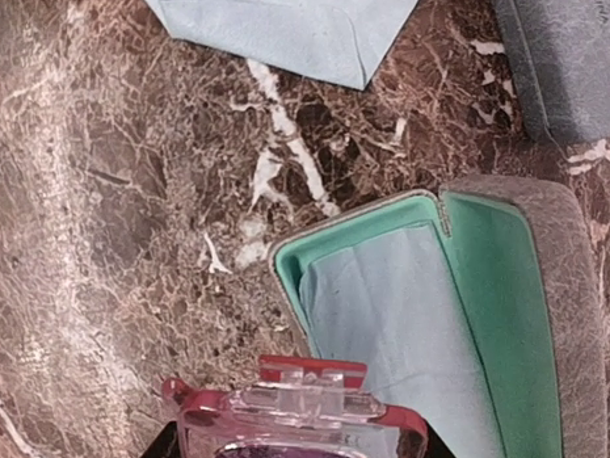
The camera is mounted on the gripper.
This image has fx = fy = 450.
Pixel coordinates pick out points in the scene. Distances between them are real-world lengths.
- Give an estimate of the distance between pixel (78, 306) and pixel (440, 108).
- ~16.4 centimetres
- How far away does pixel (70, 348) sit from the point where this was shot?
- ~16.0 centimetres
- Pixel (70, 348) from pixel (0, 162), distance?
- ~7.9 centimetres
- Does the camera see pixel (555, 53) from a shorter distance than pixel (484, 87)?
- Yep
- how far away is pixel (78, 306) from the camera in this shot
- ~15.9 centimetres
